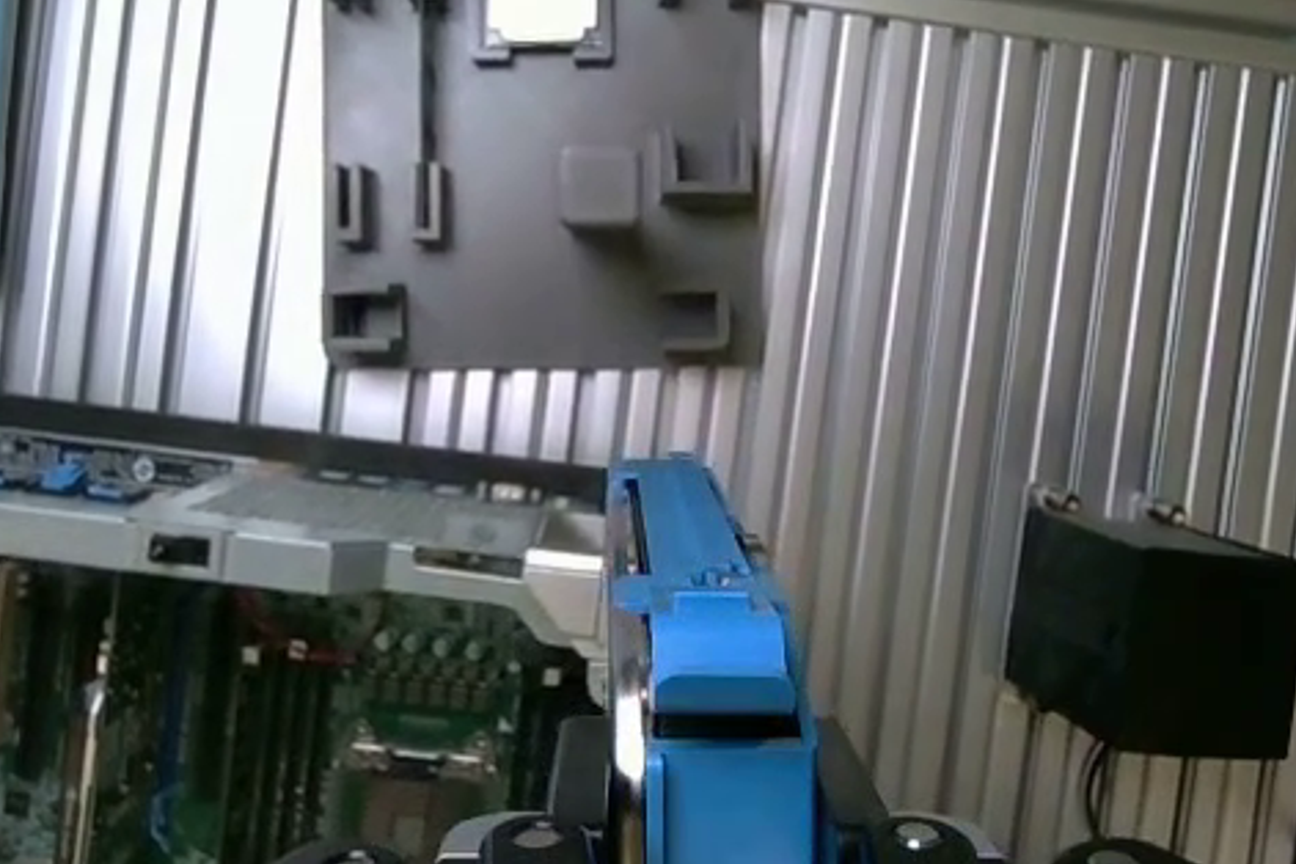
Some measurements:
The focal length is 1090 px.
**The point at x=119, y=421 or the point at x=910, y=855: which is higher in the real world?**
the point at x=910, y=855

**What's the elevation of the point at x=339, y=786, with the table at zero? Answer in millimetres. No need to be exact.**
approximately 17 mm

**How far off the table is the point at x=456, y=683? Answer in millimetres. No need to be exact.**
approximately 20 mm

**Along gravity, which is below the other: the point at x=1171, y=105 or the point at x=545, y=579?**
the point at x=1171, y=105

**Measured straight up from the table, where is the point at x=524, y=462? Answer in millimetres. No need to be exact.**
approximately 17 mm

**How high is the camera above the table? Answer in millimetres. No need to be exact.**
approximately 523 mm

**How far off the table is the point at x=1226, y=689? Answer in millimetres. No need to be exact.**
approximately 99 mm

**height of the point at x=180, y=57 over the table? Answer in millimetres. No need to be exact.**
approximately 0 mm

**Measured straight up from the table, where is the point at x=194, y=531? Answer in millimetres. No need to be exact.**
approximately 169 mm

